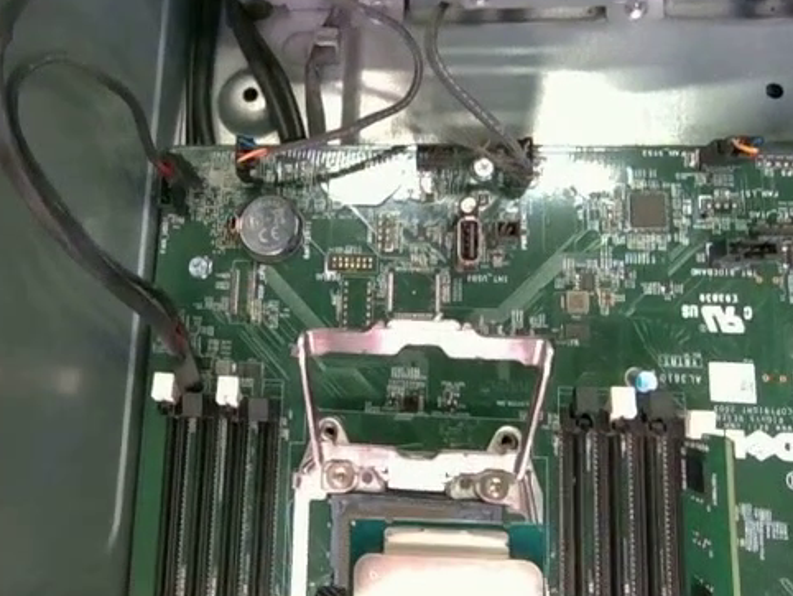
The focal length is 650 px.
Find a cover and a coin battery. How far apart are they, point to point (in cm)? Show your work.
Cover: pixel (426, 335), depth: about 15.6 cm
Coin battery: pixel (270, 226), depth: about 21.7 cm
Offset across the image: about 5.1 cm
Depth offset = 21.7 - 15.6 = 6.1 cm
Straight-line distance = sqrt(offset across the image^2 + depth offset^2) = sqrt(5.1^2 + 6.1^2) = 8.0 cm
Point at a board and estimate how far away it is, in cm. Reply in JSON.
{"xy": [647, 282], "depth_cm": 20.5}
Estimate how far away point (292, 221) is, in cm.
21.6
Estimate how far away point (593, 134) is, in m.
0.228
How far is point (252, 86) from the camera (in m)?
0.248
